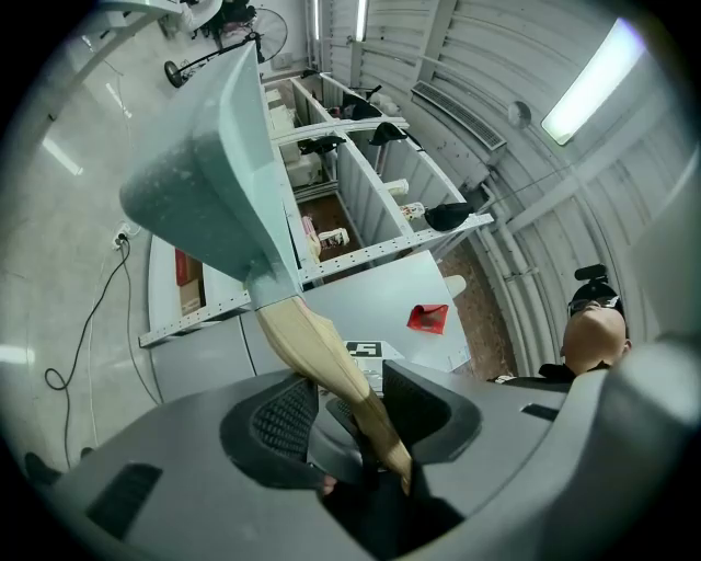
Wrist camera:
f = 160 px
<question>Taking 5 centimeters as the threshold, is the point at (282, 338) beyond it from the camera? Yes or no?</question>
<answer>Yes.</answer>
